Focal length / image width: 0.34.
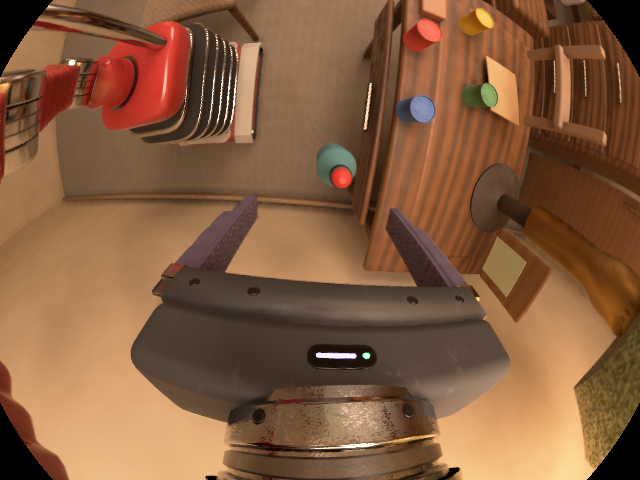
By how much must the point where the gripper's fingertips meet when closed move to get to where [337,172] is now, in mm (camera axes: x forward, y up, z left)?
(83, 66, -21)

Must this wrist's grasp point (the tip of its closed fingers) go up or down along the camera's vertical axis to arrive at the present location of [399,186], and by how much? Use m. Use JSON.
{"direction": "up", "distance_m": 0.113}

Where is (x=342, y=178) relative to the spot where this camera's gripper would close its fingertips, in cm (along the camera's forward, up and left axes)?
(7.8, 5.6, -2.7)

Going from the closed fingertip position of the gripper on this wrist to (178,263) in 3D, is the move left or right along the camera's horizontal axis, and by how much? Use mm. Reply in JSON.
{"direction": "left", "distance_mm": 76}

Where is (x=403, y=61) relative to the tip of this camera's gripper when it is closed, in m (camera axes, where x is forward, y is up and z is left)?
(0.163, 0.404, -0.198)

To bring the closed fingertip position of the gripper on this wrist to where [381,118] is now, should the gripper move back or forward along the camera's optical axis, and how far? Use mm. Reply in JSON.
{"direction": "forward", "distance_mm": 286}

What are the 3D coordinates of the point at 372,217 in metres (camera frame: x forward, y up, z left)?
(0.845, 0.090, -0.210)

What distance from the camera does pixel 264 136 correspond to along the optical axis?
118.5 centimetres

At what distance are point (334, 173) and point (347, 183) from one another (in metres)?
0.02

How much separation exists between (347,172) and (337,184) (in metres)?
0.02

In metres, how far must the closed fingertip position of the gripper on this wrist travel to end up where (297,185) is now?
1.19

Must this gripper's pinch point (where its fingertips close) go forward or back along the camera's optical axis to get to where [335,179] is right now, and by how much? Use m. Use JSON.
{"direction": "forward", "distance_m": 0.085}

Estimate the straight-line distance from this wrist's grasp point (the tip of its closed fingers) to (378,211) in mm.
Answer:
398

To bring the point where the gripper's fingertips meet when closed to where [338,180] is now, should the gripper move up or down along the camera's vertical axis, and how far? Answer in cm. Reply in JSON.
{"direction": "up", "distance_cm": 5.4}

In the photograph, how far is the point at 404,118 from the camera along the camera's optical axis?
41.7 centimetres

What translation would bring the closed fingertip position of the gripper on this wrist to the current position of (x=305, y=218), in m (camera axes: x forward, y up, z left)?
(0.996, 0.093, 0.084)

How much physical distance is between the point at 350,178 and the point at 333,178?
24mm

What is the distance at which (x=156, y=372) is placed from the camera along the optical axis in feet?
0.13

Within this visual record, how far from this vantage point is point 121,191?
128.6cm

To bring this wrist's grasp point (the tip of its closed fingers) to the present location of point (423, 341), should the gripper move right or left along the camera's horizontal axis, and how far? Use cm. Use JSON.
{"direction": "right", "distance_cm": 2.9}
